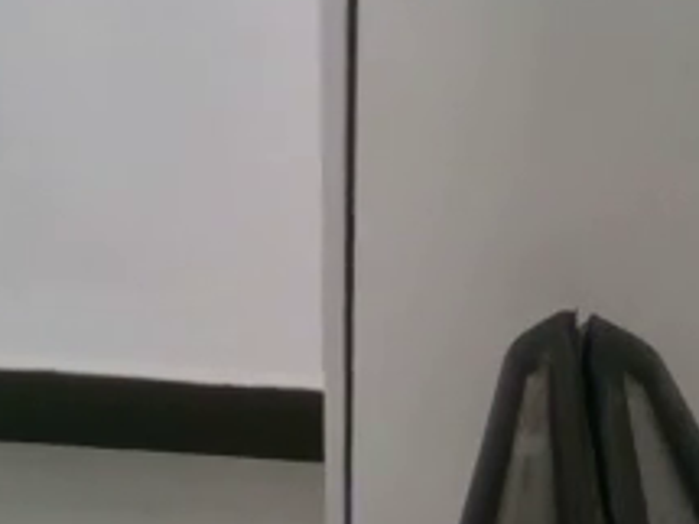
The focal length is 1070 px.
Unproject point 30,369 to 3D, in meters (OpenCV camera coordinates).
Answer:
(-0.229, 0.081, 0.807)

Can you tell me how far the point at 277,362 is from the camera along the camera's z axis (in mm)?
786

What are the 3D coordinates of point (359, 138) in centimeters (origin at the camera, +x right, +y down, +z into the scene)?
(0.5, -4.2, 38.6)

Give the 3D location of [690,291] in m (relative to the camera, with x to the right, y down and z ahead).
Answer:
(0.137, 0.011, 0.415)

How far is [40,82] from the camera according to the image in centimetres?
69.2

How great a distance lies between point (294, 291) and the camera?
748 mm

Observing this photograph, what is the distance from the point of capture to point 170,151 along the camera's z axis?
705 mm

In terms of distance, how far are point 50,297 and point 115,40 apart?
0.20m

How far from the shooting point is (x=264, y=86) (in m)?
0.67

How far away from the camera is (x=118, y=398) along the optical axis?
809 millimetres

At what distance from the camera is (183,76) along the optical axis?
0.68 m

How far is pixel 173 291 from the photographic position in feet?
2.50

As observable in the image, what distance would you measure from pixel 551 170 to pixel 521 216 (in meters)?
0.02

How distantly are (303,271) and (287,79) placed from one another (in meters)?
0.13

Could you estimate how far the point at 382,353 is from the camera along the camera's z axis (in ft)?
1.44
